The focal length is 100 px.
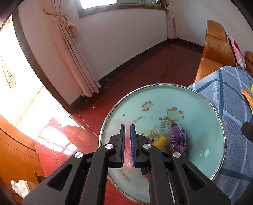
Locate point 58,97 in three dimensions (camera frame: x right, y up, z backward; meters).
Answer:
(-0.664, 0.063, -0.790)

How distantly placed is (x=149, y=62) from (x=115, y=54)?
2.021ft

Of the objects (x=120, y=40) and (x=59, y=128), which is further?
(x=120, y=40)

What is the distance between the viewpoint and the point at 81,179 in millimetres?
49

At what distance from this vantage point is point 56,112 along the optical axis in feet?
3.47

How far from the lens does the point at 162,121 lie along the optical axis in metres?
0.28

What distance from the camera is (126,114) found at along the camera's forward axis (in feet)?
0.70

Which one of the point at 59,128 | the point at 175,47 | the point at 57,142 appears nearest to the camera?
the point at 57,142

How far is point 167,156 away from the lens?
70mm

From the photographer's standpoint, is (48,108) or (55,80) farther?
(48,108)

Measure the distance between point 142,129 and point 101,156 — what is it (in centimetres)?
22.4

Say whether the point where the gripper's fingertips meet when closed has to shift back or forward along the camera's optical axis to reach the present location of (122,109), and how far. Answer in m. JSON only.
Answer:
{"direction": "forward", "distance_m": 0.070}

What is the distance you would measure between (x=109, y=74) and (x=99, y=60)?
0.736ft

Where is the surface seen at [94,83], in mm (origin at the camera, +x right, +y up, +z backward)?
(-308, 196, -889)

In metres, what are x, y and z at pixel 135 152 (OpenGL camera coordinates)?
(0.007, -0.041, -0.073)

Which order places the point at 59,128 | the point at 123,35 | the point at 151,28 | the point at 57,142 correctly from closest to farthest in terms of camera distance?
the point at 57,142 < the point at 59,128 < the point at 123,35 < the point at 151,28

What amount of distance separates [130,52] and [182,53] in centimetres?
113.1

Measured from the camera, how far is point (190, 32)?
56.31 inches

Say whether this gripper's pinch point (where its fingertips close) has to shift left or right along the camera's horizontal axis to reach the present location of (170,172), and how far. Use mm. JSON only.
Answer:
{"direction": "right", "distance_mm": 34}

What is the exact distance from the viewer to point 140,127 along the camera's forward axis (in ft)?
0.89

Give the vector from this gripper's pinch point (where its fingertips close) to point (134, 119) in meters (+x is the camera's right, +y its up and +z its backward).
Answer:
(0.022, -0.007, -0.117)

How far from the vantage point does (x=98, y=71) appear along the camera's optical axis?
3.378 ft

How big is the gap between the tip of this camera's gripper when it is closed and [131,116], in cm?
10.1

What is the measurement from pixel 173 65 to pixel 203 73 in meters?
0.87

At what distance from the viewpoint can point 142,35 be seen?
4.023 feet

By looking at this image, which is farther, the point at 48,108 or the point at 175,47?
the point at 175,47

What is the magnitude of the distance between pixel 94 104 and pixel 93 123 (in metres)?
0.23
